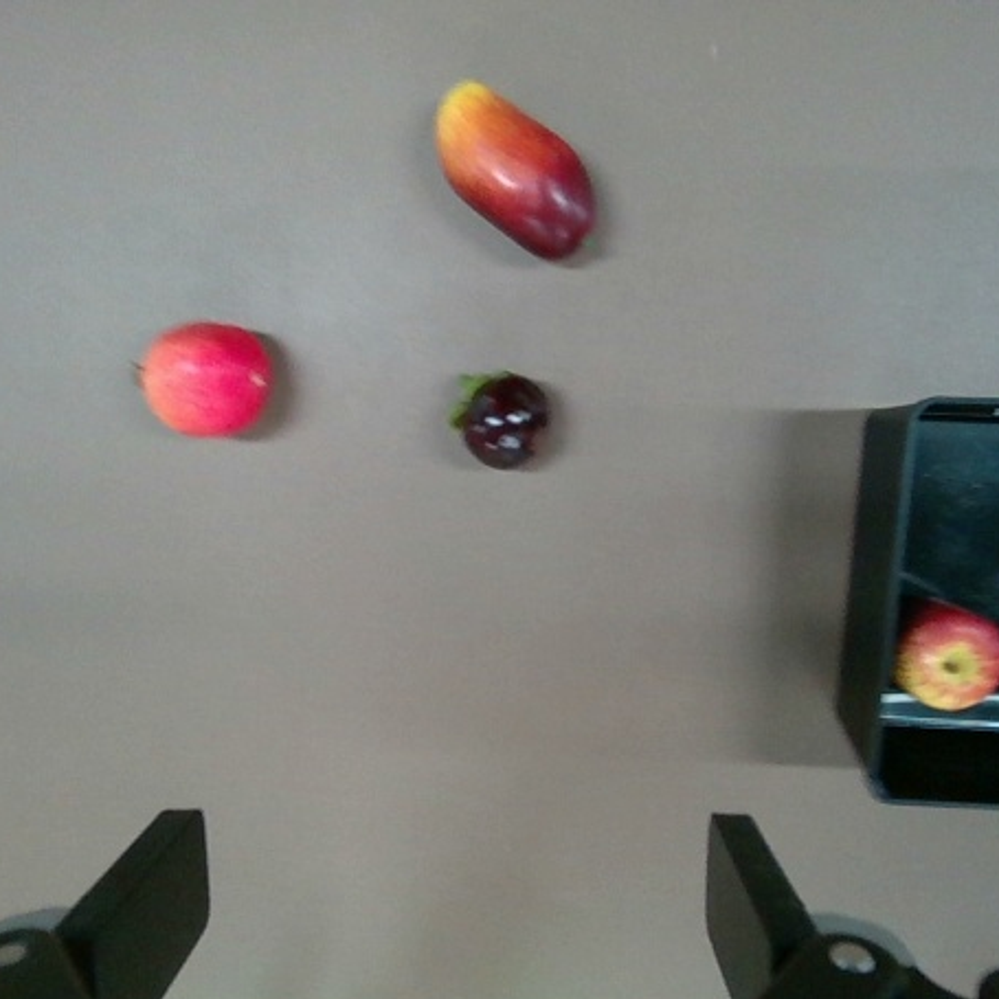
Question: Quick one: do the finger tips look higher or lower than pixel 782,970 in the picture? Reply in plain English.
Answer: The finger tips are higher in the picture.

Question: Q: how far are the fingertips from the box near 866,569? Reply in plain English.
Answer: The box near 866,569 is located 17.5 inches from the end effector's fingertips.

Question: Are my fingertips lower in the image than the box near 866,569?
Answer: Yes.

